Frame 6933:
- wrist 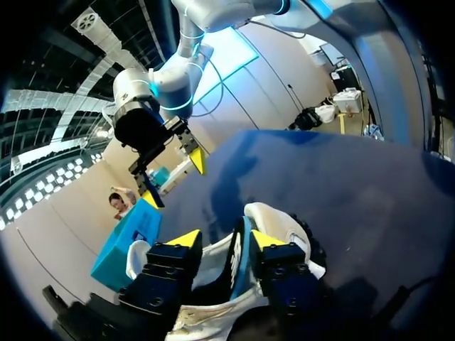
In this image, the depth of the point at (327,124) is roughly 1704 millimetres.
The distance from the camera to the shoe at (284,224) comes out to 115 millimetres.
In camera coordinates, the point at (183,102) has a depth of 365 millimetres.
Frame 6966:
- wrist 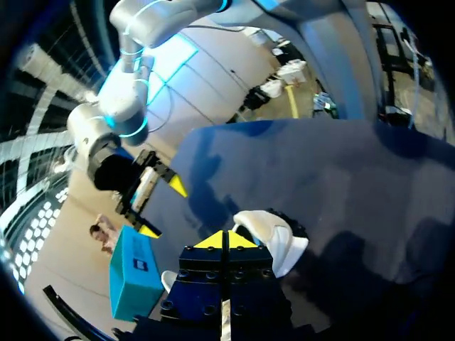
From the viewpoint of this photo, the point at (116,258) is 556 millimetres away.
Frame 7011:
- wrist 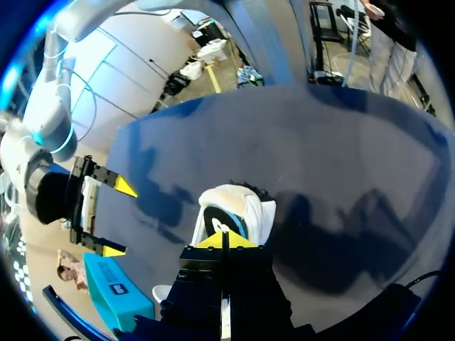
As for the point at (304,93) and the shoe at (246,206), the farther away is the point at (304,93).
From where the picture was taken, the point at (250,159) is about 277 millimetres away.
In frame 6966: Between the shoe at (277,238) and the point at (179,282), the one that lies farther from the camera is the shoe at (277,238).
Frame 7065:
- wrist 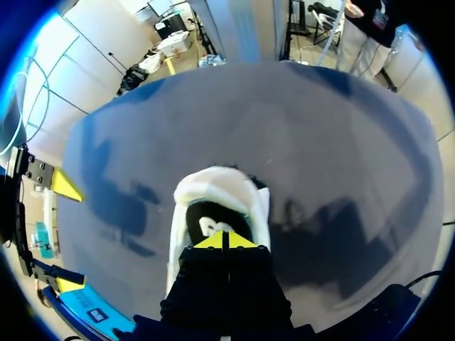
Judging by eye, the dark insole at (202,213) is 118 millimetres from the camera.
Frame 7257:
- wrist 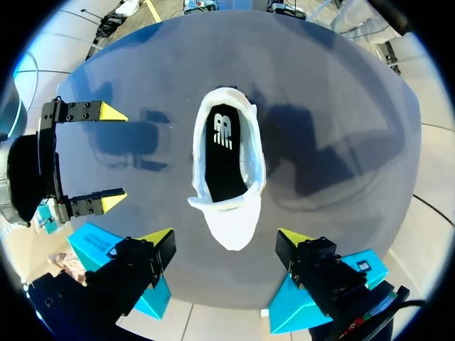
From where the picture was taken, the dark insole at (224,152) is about 238 millimetres away.
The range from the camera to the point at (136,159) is 303 millimetres.
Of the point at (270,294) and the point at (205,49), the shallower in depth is the point at (205,49).
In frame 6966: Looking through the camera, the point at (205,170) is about 546 millimetres away.
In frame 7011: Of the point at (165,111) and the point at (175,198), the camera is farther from the point at (165,111).
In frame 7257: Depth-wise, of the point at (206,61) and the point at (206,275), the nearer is the point at (206,61).
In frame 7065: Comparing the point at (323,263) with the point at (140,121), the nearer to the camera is the point at (323,263).
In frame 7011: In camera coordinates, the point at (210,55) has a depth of 1641 millimetres.
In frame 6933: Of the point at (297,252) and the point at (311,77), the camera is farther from the point at (311,77).
